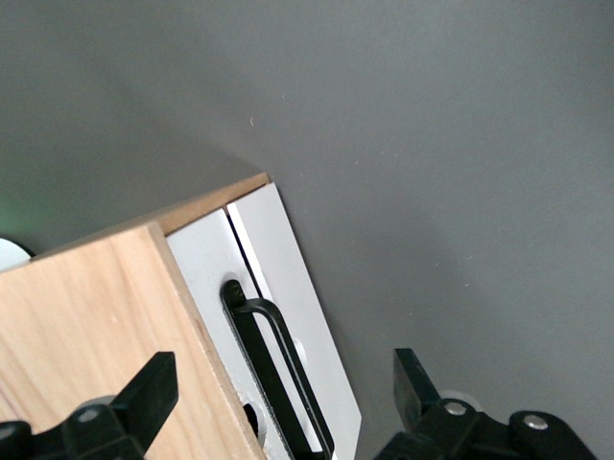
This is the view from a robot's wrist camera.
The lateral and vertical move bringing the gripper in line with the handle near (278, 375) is 0.02 m to the left and 0.07 m down.
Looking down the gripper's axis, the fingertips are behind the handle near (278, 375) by 0.14 m.
